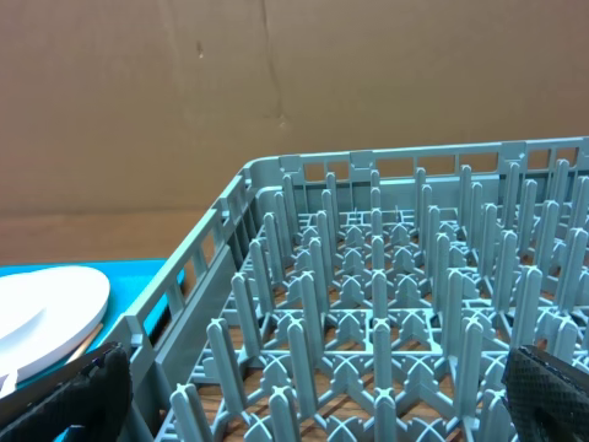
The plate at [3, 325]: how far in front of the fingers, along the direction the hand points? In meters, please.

0.200 m.

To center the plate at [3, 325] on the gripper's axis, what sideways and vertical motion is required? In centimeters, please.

27.6 cm to the left; 15.6 cm down.

